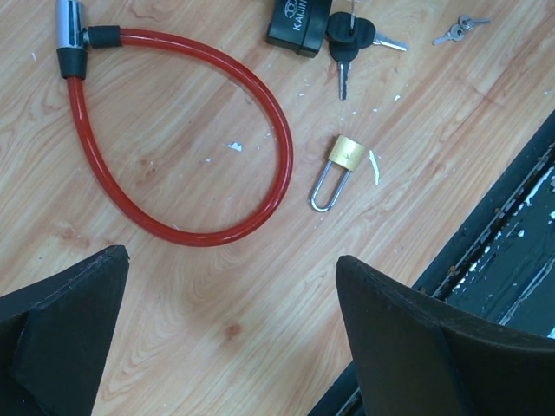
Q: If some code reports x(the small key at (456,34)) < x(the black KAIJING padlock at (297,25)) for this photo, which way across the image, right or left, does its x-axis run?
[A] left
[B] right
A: A
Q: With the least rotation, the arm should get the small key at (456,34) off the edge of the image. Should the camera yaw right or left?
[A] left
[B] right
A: A
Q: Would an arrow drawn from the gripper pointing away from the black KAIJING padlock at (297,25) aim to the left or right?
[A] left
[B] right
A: A
